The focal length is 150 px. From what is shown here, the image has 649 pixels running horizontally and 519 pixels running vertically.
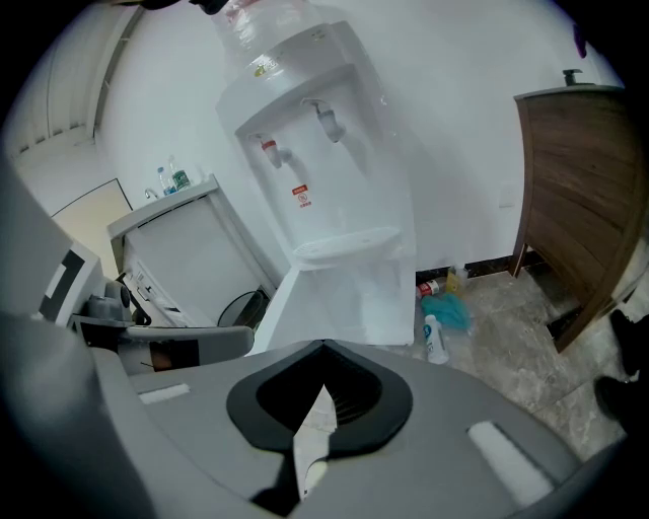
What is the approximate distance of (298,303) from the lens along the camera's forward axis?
34.1cm

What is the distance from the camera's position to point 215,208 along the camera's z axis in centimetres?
58.7

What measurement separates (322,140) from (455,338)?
0.677 meters

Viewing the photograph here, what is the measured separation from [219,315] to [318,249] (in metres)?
0.574

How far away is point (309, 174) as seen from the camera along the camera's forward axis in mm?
267

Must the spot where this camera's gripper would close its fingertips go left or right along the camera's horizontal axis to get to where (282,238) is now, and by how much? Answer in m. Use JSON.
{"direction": "left", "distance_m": 0.092}

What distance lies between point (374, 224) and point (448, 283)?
0.484 metres

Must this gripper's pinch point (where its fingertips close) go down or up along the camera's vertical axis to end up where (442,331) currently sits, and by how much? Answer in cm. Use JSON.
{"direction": "down", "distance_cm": 19.4}

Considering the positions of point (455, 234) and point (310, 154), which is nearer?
point (310, 154)

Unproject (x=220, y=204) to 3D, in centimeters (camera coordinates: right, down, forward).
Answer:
(-48.5, -26.1, 60.2)

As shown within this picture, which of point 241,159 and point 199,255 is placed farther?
point 199,255

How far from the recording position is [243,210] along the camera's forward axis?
61.2 centimetres

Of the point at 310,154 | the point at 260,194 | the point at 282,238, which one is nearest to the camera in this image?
the point at 310,154

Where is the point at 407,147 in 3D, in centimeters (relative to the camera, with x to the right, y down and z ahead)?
(23.9, -33.4, 36.0)

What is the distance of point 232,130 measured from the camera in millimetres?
214

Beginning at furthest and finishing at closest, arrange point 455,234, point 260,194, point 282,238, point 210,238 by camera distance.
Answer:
1. point 210,238
2. point 455,234
3. point 282,238
4. point 260,194

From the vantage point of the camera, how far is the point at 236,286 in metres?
0.683

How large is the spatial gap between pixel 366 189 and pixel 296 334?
320 mm

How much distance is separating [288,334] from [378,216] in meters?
0.287

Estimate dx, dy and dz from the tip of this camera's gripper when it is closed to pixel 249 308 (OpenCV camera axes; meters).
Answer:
(-0.389, 0.197, 0.627)

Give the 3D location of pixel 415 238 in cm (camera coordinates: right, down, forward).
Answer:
(16.3, -4.0, 25.6)

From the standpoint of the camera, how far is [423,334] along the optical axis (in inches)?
18.14

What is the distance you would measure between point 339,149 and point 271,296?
83.6 cm

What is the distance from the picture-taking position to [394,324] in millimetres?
463

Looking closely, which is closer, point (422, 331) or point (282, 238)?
point (282, 238)

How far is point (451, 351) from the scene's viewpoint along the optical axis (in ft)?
1.244

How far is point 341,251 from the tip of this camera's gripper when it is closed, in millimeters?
193
